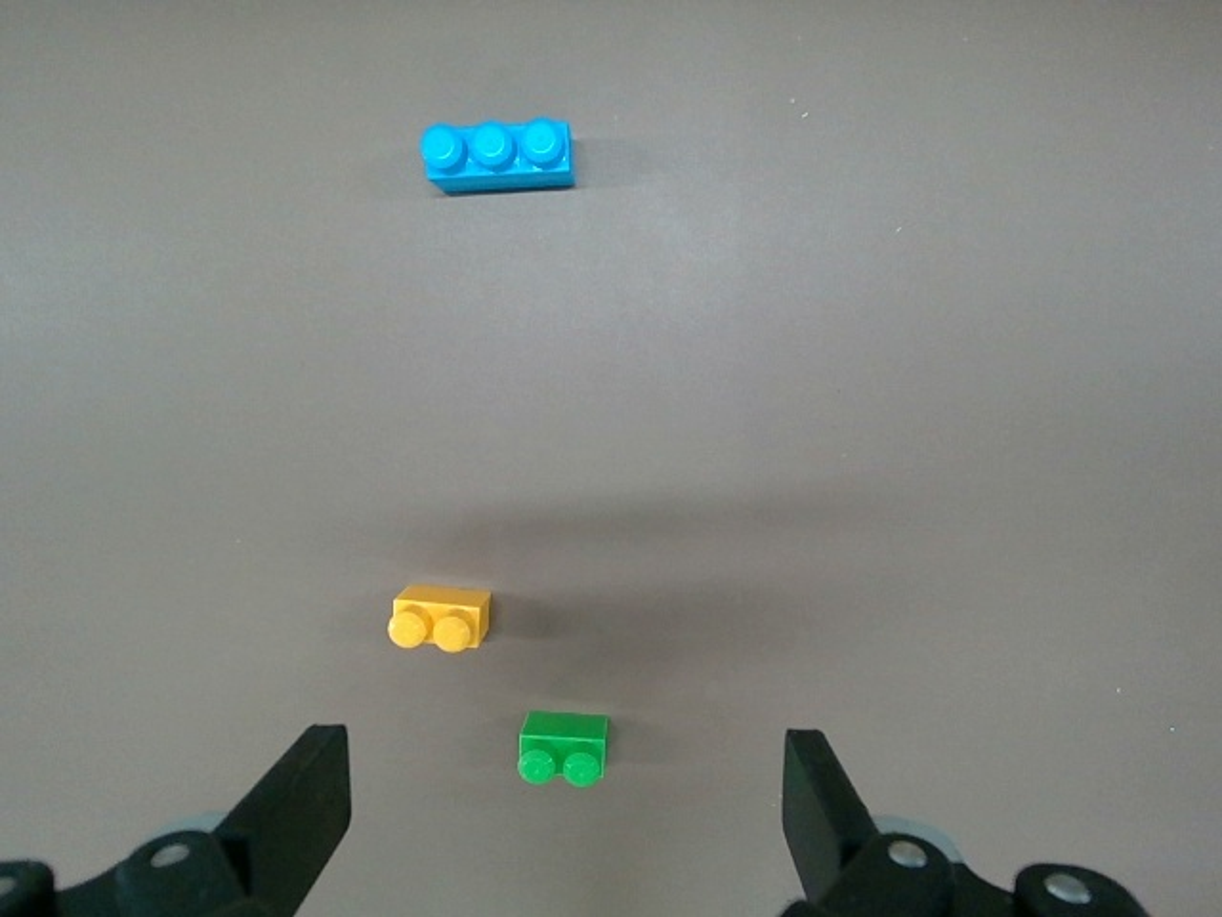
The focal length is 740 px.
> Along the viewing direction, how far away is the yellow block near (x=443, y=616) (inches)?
I'd say 20.3 in.
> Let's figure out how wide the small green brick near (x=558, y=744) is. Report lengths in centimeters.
My estimate is 6.0 cm.
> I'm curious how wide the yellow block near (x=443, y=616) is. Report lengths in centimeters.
Roughly 6.5 cm.
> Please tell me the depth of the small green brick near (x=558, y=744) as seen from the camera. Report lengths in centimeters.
The depth is 53.3 cm.
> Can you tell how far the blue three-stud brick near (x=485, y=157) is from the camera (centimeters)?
About 46.0 cm from the camera.
